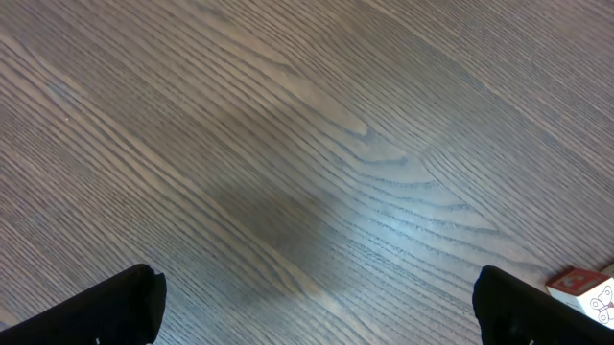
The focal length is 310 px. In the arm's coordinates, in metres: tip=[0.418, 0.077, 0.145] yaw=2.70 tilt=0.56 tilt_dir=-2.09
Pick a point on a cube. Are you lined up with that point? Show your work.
Cube: pixel (582, 287)
Where the gripper would land: (298, 234)
Error right in the image: about 0.208 m
Error up in the image: about -0.035 m
Image right, in the arm's axes = (cos(yaw), sin(yaw)) = (cos(2.70), sin(2.70)) = (-0.904, 0.427)
Image up, in the arm's axes = (-sin(yaw), cos(yaw)) = (-0.427, -0.904)
Move = error right * image right + error up * image up = 0.208 * (-0.904, 0.427) + (-0.035) * (-0.427, -0.904) = (-0.173, 0.120) m
New position = tip + move = (0.418, 0.077) + (-0.173, 0.120) = (0.245, 0.197) m
Length of the move = sqrt((-0.173)^2 + 0.120^2) = 0.211 m
Lined up (within 0.02 m)? 0.211 >= 0.02, so no
